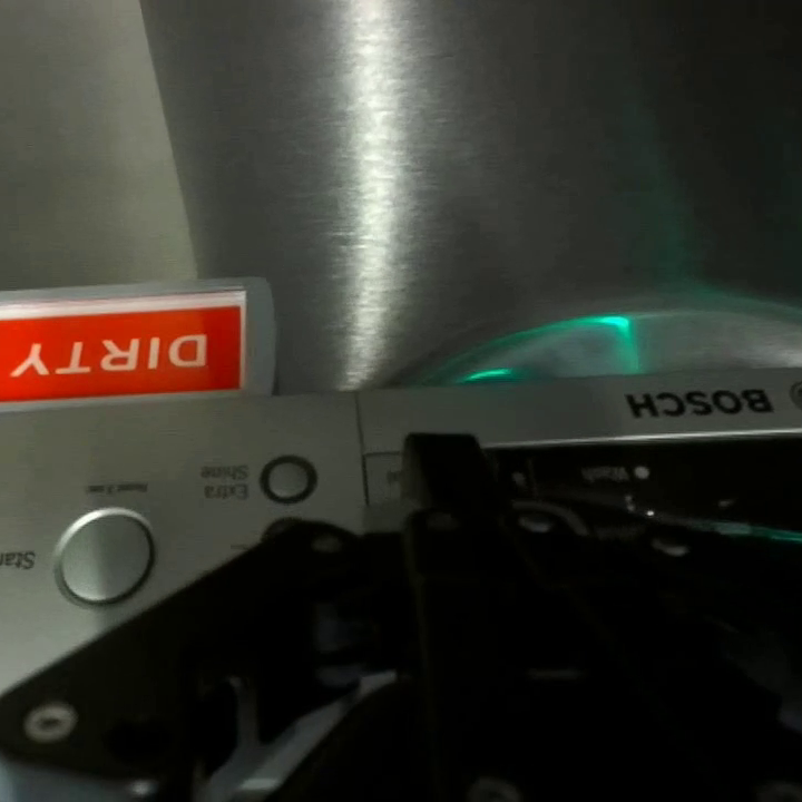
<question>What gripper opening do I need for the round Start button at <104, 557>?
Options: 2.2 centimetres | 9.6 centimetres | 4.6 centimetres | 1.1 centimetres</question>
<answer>2.2 centimetres</answer>
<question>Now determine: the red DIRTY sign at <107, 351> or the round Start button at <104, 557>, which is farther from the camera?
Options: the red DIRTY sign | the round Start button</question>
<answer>the red DIRTY sign</answer>
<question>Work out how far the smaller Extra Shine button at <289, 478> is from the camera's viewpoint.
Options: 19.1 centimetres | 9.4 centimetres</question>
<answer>19.1 centimetres</answer>
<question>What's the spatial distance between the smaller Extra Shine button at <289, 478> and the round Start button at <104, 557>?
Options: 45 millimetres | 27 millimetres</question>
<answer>45 millimetres</answer>
